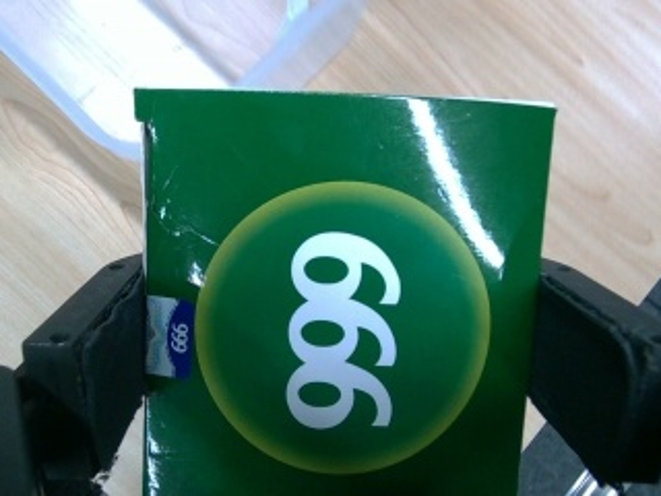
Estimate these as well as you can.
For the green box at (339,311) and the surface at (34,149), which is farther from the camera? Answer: the surface at (34,149)
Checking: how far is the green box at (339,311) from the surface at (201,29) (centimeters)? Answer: 26.5 cm
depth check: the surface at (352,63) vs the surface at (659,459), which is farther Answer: the surface at (352,63)
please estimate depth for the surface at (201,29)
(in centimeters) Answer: 28.3 cm
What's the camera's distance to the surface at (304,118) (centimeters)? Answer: 7.9 cm
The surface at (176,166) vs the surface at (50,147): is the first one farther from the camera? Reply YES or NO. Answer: NO
